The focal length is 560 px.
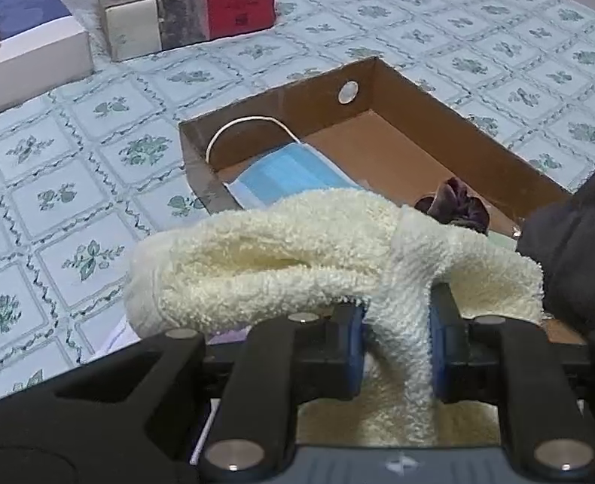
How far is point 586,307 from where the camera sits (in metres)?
0.222

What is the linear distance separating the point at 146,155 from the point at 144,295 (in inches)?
15.89

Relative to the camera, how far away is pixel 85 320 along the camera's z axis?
40.5cm

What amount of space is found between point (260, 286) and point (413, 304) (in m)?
0.036

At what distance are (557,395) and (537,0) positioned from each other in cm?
95.7

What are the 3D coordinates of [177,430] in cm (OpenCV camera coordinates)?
(-1.9, 2.9, 8.3)

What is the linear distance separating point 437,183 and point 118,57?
1.376 feet

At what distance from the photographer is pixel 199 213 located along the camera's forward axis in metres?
0.480

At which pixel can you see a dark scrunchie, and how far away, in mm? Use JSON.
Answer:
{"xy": [453, 203], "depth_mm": 432}

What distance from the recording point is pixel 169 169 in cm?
51.3

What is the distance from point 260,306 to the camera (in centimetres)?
13.3

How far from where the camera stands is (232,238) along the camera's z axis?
14.0 centimetres

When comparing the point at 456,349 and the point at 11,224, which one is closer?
the point at 456,349

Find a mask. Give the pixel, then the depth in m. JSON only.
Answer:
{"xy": [286, 176], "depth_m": 0.472}

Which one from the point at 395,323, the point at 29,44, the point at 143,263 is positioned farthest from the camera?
the point at 29,44

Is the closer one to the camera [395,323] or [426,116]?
[395,323]

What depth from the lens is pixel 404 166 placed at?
51.9 cm

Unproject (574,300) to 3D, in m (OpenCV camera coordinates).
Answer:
(0.120, 0.029, 0.226)

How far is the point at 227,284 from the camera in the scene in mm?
137

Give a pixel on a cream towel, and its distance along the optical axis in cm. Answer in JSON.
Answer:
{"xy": [294, 260], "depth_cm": 13.7}
